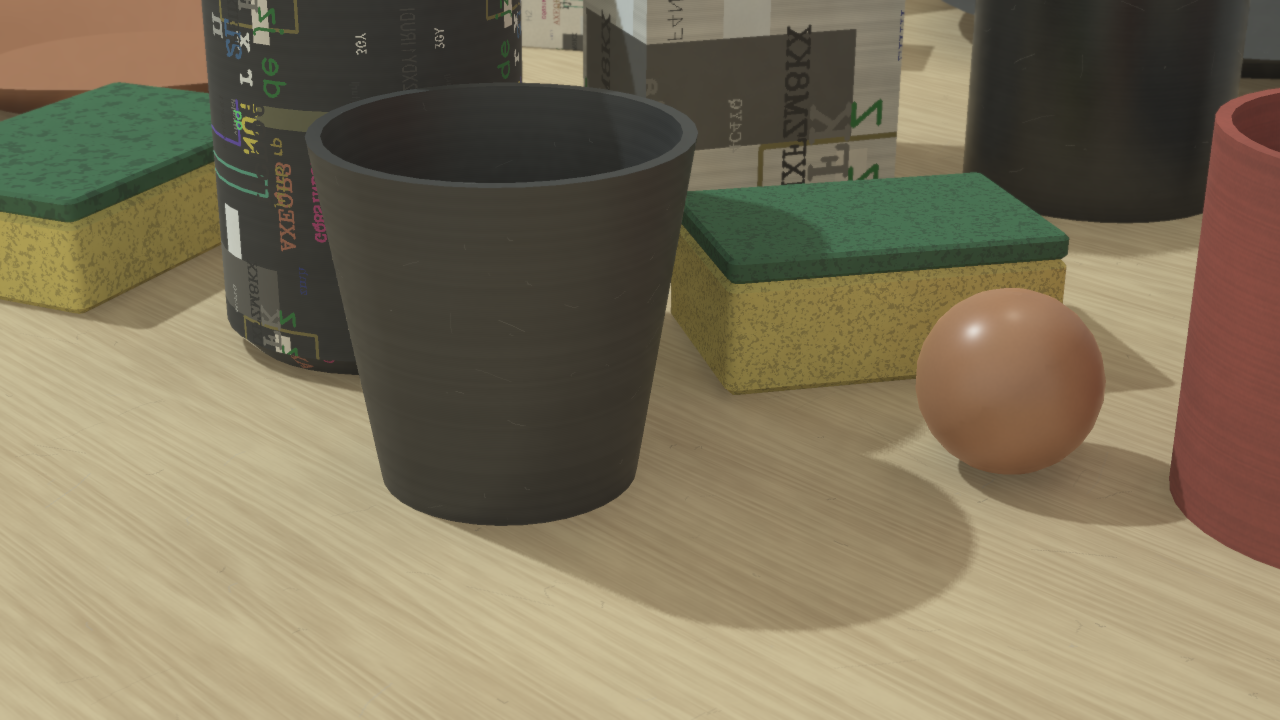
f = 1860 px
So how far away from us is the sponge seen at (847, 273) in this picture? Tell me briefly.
The sponge seen at (847, 273) sits about 43 cm away.
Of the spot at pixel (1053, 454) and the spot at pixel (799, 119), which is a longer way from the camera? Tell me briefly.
The spot at pixel (799, 119), by depth.
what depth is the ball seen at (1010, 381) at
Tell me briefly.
Maybe 38 cm.
